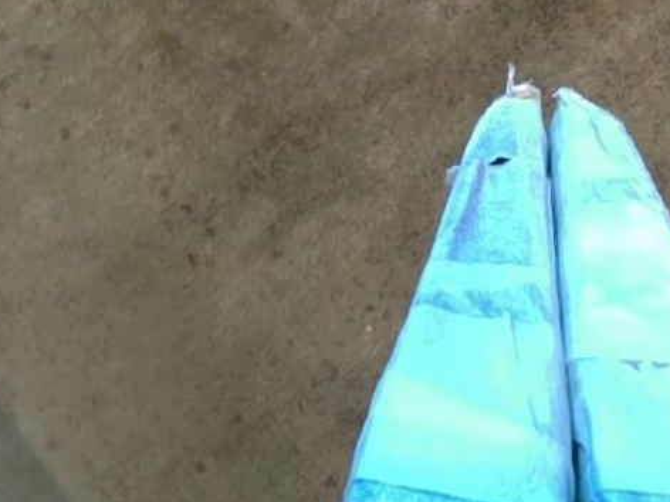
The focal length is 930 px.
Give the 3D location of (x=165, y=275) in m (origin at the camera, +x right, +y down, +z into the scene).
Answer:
(-0.103, 0.014, 0.596)

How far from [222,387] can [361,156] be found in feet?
0.557

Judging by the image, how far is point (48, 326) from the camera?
61.1 cm

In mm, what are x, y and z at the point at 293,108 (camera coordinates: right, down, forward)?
(-25, -89, 570)

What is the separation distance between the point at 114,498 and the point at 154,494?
26 mm

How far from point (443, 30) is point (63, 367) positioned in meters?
0.319

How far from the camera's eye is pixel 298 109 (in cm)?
56.9

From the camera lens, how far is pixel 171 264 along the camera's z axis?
594 mm

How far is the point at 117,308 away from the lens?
60.3 cm

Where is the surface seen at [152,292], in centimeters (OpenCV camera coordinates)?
(-11.1, 2.5, 59.8)

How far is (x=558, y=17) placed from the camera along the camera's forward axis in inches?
21.23

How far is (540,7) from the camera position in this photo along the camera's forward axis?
1.772 ft

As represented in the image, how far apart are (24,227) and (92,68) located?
109 mm

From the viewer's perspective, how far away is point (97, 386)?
0.612 metres

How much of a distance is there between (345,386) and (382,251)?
88 mm

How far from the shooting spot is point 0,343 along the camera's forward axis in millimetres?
618

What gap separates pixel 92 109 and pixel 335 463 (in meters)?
0.267

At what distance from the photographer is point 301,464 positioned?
599 mm
